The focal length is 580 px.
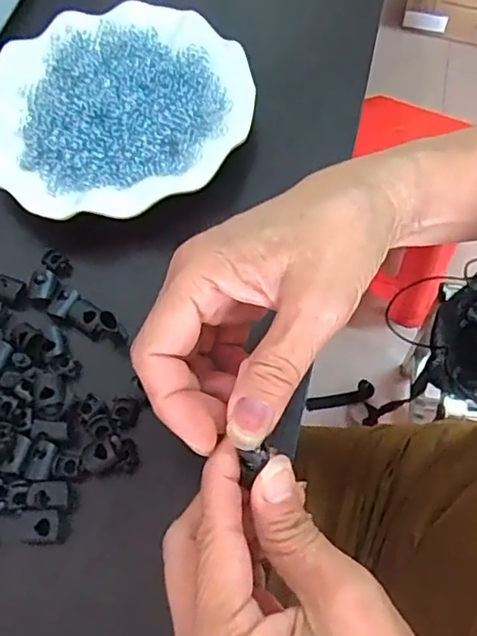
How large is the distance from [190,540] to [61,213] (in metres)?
0.210

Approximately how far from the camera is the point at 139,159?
36.4 cm

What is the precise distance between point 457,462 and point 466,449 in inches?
0.48

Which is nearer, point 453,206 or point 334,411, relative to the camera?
point 453,206

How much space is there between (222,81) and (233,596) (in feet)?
1.045

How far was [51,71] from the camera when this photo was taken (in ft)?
1.321

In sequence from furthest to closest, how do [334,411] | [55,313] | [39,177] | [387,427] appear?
[334,411] > [387,427] > [39,177] > [55,313]

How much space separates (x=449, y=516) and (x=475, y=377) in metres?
0.388

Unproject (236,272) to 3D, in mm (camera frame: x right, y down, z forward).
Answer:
(-1, -17, 221)

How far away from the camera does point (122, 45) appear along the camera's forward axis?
0.407 meters

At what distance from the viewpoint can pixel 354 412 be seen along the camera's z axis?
3.294ft

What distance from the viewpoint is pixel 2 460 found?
28.7 centimetres

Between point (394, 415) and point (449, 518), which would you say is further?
point (394, 415)

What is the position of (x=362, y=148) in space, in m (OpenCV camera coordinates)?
(0.211, -0.290, 0.996)

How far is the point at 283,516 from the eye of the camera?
0.212 metres

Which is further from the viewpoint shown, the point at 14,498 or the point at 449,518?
the point at 449,518

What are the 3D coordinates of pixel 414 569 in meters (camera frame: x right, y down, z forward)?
(0.114, 0.163, 0.375)

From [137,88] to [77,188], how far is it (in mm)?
86

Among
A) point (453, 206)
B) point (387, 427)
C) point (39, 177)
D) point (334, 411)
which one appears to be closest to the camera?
point (453, 206)

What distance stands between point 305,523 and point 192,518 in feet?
0.145

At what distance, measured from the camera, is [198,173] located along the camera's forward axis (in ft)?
1.167

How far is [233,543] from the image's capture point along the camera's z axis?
202 millimetres

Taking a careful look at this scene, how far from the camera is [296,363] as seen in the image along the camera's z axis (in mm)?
217
